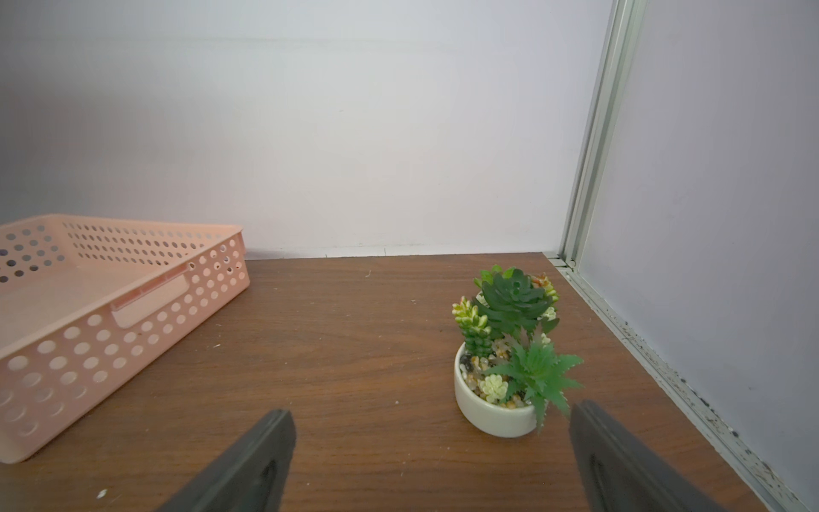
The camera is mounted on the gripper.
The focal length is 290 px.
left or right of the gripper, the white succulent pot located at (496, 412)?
Easy: right.

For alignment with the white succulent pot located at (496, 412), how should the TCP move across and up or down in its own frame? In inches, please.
The gripper should go 2.2 inches to the right and 4.1 inches down.

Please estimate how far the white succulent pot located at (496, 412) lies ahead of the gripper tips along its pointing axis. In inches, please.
That'd be 3.2 inches.

